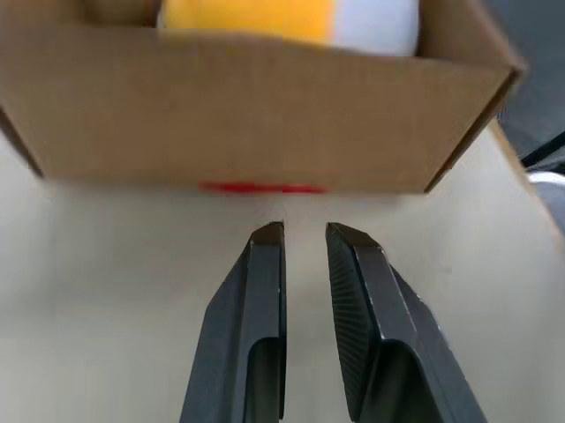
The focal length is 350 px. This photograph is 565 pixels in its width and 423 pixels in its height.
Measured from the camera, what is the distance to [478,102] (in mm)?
117

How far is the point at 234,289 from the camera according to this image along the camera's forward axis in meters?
0.068

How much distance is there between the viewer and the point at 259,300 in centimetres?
6.4

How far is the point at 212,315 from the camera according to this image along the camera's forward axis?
0.212ft

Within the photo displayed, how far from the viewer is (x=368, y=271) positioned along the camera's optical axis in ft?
0.225

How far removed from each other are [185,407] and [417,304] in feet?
0.143

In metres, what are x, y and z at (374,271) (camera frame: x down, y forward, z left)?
(0.012, 0.069, -0.018)

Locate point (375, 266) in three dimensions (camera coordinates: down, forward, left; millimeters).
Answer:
(11, 70, -19)

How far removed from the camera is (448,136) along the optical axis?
0.430 ft

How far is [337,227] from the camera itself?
0.297 feet

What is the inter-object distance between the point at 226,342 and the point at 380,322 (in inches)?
1.04

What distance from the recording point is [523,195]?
0.589 feet

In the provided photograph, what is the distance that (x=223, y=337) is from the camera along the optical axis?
60 mm

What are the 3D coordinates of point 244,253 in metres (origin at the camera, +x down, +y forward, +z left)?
(0.009, 0.077, 0.008)
